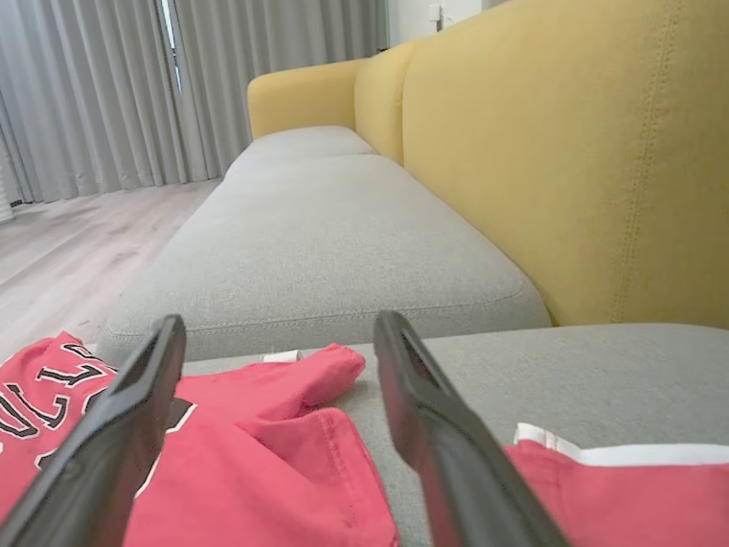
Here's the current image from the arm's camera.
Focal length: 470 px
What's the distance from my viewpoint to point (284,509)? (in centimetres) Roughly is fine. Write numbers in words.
twenty-one centimetres
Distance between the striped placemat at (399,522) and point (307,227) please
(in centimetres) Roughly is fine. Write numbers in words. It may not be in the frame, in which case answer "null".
null
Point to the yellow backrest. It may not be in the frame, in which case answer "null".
(617,148)
